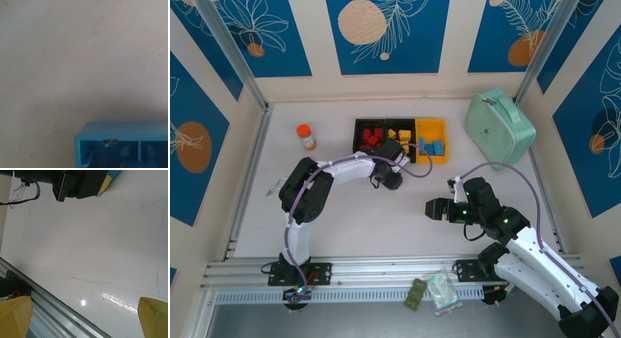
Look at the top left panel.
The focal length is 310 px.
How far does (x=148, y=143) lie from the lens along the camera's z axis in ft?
0.272

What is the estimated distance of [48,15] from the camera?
9.7 cm

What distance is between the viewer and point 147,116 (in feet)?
0.313

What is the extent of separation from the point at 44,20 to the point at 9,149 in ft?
0.136

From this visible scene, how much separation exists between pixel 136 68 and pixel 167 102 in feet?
0.048

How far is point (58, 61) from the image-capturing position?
9.7cm

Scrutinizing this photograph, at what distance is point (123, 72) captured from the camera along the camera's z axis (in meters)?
0.096

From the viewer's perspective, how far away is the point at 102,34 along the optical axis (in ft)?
0.314

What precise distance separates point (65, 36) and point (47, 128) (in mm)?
29

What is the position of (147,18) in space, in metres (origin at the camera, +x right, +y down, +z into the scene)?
(0.019, -0.020, 0.094)

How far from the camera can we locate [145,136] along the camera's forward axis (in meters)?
0.074

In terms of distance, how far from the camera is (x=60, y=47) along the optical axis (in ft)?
0.319

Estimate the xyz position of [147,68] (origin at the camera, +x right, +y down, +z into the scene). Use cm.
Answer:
(2.0, -0.5, 9.5)

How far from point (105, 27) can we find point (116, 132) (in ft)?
0.113

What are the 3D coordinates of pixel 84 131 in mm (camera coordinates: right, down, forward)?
(0, 12, 81)

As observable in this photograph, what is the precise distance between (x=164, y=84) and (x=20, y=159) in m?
0.051

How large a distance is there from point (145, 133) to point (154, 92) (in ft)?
0.076

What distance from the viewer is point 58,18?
0.317 feet
